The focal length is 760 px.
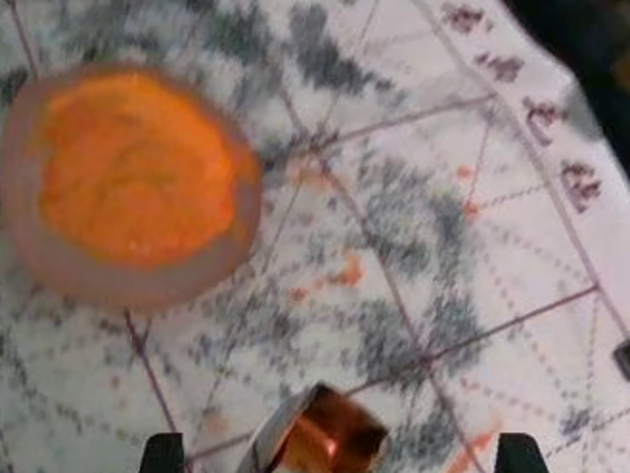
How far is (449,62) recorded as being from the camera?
37.1cm

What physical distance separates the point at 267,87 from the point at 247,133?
0.091 feet

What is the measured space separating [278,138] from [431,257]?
0.264 ft

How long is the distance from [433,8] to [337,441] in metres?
0.252

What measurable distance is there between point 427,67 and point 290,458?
22.0 cm

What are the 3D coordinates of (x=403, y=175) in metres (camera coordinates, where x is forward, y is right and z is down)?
(0.320, 0.037, -0.026)

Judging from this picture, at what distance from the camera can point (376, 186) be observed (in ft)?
1.031

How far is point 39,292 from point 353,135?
14.6cm

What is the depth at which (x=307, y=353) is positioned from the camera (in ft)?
0.892

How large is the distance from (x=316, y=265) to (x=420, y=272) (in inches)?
1.70

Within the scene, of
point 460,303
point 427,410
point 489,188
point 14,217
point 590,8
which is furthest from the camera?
point 590,8

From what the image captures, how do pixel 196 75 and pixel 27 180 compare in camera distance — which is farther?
pixel 196 75

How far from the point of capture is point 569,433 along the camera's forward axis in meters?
0.291

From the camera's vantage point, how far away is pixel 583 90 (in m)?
0.380

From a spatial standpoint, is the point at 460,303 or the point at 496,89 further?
the point at 496,89

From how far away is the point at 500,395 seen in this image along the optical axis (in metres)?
0.291

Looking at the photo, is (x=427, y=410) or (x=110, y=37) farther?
(x=110, y=37)

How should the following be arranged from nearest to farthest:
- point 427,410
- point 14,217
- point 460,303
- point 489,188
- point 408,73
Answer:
point 14,217
point 427,410
point 460,303
point 489,188
point 408,73

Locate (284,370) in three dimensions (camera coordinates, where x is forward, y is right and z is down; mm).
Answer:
(266, -11, 47)

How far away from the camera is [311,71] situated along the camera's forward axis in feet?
1.118

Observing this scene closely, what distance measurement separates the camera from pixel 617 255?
34.2 cm

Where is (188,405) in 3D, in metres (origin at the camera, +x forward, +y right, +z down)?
(0.252, -0.042, 0.056)

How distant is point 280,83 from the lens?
0.331m
